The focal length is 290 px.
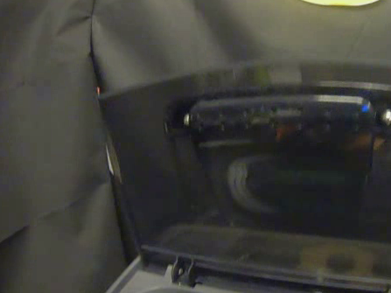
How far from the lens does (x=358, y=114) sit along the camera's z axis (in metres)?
0.184

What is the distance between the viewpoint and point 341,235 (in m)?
0.221

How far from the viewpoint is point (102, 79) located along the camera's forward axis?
72.4 centimetres

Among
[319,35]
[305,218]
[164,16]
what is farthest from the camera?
[164,16]

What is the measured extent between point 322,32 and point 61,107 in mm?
645

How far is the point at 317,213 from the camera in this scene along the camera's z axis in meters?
0.227

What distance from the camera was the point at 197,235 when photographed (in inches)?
11.71

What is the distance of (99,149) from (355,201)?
24.98 inches

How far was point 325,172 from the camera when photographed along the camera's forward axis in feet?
0.696

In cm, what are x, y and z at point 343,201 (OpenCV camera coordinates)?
(12.3, 4.9, 21.2)

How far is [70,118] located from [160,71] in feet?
0.835

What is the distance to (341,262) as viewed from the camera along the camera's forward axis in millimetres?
224

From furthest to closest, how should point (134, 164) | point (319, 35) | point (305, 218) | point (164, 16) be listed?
point (164, 16) → point (319, 35) → point (134, 164) → point (305, 218)

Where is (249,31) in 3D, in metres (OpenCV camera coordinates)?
(0.114, -0.340, 0.661)

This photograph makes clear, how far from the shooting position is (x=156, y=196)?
0.301m

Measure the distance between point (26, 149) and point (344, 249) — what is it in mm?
657

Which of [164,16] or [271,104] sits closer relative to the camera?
[271,104]

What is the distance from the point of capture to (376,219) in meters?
0.201

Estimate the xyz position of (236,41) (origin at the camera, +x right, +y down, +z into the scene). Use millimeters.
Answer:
(86, -308, 676)

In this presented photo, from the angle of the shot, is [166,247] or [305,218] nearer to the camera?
[305,218]

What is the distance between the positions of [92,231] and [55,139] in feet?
0.910

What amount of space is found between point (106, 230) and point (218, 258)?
0.490m

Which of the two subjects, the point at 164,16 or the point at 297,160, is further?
the point at 164,16
